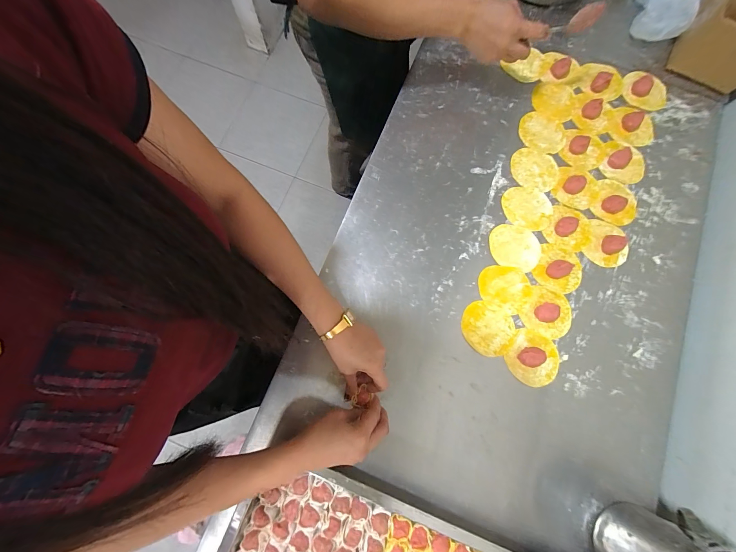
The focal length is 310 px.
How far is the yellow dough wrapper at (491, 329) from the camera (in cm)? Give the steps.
Opposite edges: (462, 314), (513, 339)
Physical size: about 9.3 cm
Size in the image = sqrt((513 - 462)^2 + (339 - 314)^2) = 57 px
Distance from the camera = focal length * physical size / size in the image = 310 * 9.3 / 57 = 50.6 cm
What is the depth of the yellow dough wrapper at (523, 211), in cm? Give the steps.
Opposite edges: (501, 207), (552, 207)
Physical size: about 9.1 cm
Size in the image = 552 - 501 = 51 px
Distance from the camera = focal length * physical size / size in the image = 310 * 9.1 / 51 = 55.3 cm
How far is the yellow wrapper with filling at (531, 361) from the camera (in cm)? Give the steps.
Opposite edges: (508, 346), (557, 373)
Physical size: about 8.8 cm
Size in the image = sqrt((557 - 508)^2 + (373 - 346)^2) = 56 px
Distance from the camera = focal length * physical size / size in the image = 310 * 8.8 / 56 = 48.7 cm
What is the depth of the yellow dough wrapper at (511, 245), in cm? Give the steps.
Opposite edges: (489, 248), (541, 248)
Physical size: about 9.1 cm
Size in the image = 541 - 489 = 52 px
Distance from the camera = focal length * physical size / size in the image = 310 * 9.1 / 52 = 54.2 cm
